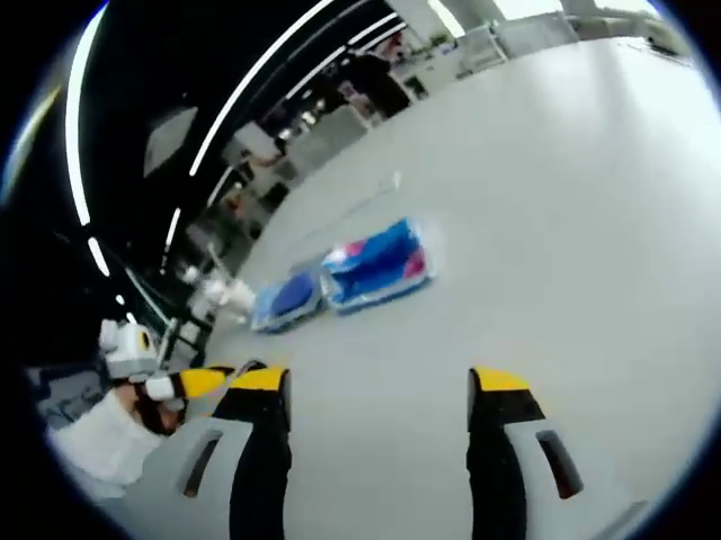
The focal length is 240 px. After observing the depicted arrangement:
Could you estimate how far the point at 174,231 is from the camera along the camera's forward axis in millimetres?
3642

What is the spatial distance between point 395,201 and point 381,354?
0.790 ft

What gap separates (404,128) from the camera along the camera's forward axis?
0.605 m

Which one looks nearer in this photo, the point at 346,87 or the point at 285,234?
the point at 285,234

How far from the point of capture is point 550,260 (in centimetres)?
15.2

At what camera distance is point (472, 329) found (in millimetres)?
168

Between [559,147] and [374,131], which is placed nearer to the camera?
[559,147]

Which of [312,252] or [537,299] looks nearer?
[537,299]

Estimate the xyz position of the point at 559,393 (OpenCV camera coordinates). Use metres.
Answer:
(0.114, 0.080, 0.096)

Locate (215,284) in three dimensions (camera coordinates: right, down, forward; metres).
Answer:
(-0.337, 0.044, 0.431)

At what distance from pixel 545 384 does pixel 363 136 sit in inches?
39.29

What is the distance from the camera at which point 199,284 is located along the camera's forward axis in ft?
1.351

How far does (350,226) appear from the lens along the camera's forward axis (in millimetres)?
412

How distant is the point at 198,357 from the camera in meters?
0.591

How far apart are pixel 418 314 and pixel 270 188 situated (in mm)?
3429

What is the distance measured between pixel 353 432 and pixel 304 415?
0.244 feet

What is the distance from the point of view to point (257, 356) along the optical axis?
358 millimetres
